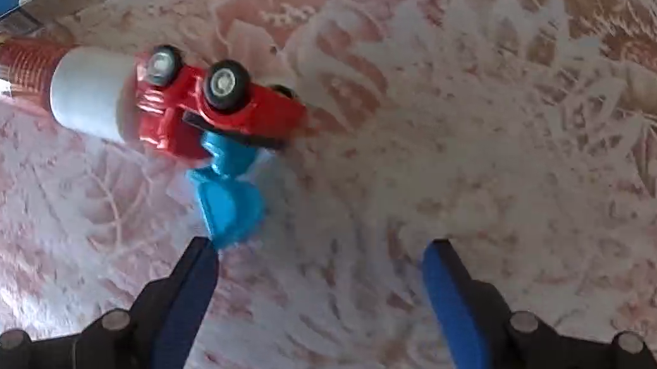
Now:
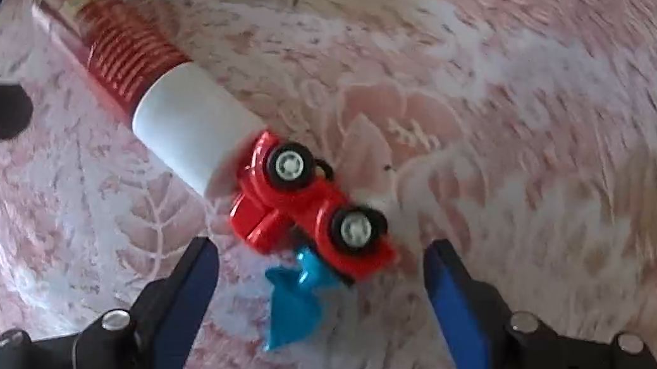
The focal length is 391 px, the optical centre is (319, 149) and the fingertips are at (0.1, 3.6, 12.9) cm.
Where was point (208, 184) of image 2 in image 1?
[117, 122]
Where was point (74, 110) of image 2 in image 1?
[23, 145]
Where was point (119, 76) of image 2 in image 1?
[31, 80]
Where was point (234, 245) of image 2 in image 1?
[170, 179]
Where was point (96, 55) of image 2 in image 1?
[12, 76]
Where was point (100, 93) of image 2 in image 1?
[32, 113]
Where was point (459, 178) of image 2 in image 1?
[346, 29]
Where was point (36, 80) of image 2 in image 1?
out of view
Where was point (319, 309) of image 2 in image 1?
[255, 194]
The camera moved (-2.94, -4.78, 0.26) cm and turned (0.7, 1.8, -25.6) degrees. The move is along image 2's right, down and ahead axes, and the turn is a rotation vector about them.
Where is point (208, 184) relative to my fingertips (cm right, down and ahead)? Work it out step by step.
Same point in image 1: (117, 122)
Lens distortion: too large to triangulate
Depth by eye ≈ 11.6 cm
Right of the camera = (x - centre x) * depth / focal length = (208 - 319) * 11.6 / 391 = -3.3 cm
Down from the camera = (y - centre y) * depth / focal length = (184 - 149) * 11.6 / 391 = 1.0 cm
Offset = (right, down, depth) - fingertips = (-3.3, 1.0, 11.6) - (0.1, 3.6, 12.9) = (-3.4, -2.6, -1.3) cm
Would closing now pinch that exact spot? no
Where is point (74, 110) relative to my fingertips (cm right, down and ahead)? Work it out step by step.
Same point in image 1: (23, 145)
Lens distortion: too large to triangulate
Depth by eye ≈ 14.4 cm
Right of the camera ≈ -10.5 cm
Down from the camera ≈ -1.7 cm
Offset = (right, down, depth) - fingertips = (-10.5, -1.7, 14.4) - (0.1, 3.6, 12.9) = (-10.6, -5.3, 1.5) cm
Would closing now pinch that exact spot? no
